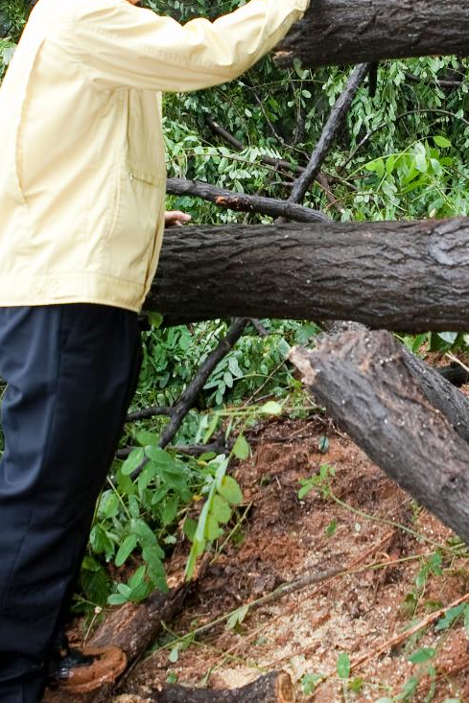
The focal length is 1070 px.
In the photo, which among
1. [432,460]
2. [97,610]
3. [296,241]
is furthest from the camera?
[97,610]

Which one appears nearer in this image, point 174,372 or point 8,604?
point 8,604

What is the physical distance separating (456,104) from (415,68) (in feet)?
2.53

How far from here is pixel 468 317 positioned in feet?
7.84

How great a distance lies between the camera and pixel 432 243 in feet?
7.94

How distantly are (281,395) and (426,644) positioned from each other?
141 centimetres

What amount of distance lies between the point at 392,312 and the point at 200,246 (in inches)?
23.0

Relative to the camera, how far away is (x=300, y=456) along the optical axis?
3.63 m

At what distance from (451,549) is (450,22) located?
1381mm

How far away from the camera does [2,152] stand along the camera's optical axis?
2509mm

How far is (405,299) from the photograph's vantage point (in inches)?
97.1

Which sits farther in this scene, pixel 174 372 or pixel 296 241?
pixel 174 372

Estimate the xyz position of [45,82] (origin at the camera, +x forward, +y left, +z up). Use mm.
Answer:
(2456, 440, 627)

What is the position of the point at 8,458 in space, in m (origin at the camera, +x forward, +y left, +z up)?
(2.58, 0.54, -0.25)

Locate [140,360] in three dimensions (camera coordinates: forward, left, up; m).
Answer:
(2.74, 0.24, -0.02)

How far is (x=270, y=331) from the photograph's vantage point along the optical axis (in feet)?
12.7

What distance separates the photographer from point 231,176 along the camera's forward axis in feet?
14.5

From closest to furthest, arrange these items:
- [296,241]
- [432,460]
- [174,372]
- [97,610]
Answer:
1. [432,460]
2. [296,241]
3. [97,610]
4. [174,372]

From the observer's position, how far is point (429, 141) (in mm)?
5404

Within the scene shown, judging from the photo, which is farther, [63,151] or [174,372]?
[174,372]

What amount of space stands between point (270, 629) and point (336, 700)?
0.40 metres

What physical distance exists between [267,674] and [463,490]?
75cm

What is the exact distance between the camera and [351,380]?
2.31 metres
